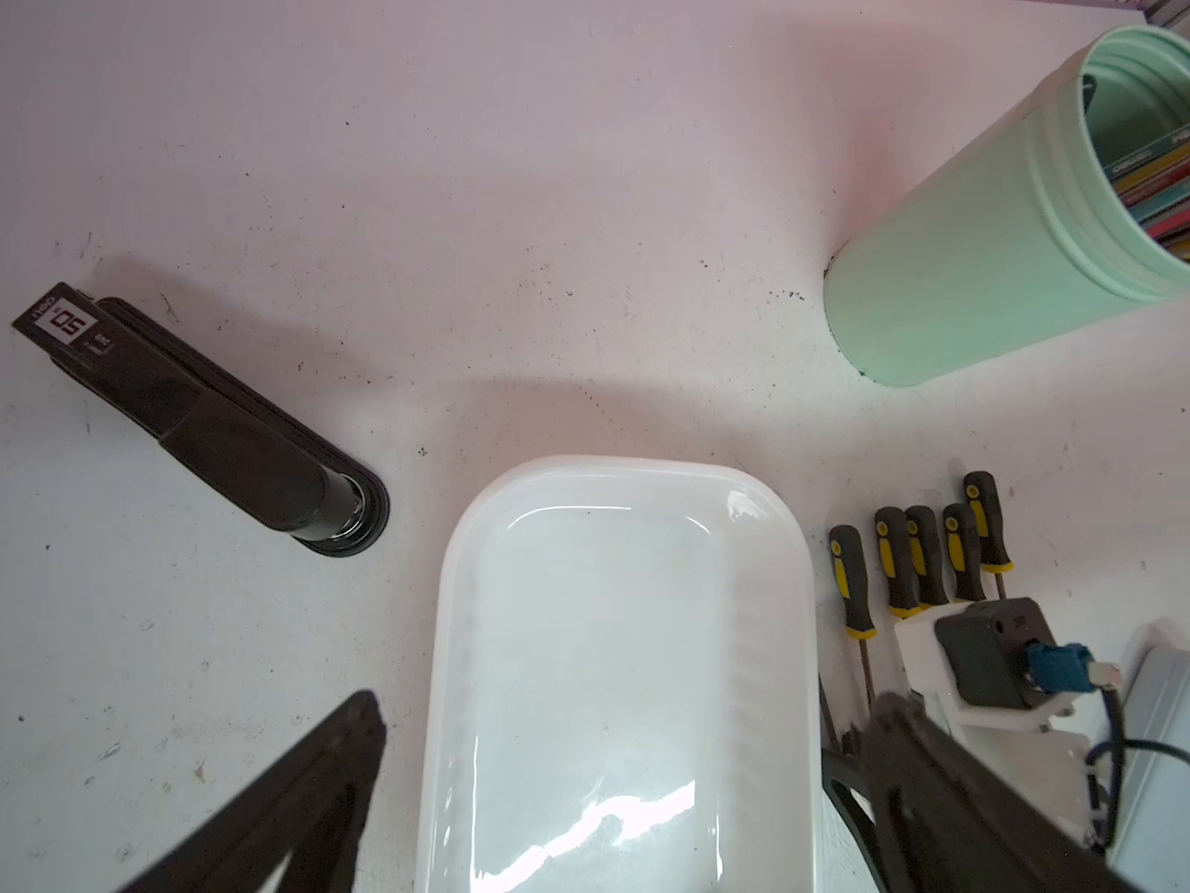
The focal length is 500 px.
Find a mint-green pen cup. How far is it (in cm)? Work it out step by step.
Pixel: (1013, 252)
Endpoints: (1001, 118), (1072, 329)
Size in pixels = √((1072 − 1001)² + (329 − 118)²) = 223 px
Physical size ≈ 9.5 cm
Depth = focal length × physical size ÷ size in pixels = 500 × 9.5 ÷ 223 = 21.3 cm
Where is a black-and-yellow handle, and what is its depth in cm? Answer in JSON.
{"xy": [844, 541], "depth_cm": 29.8}
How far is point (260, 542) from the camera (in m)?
0.236
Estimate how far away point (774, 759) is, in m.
0.249
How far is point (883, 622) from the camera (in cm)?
30.9
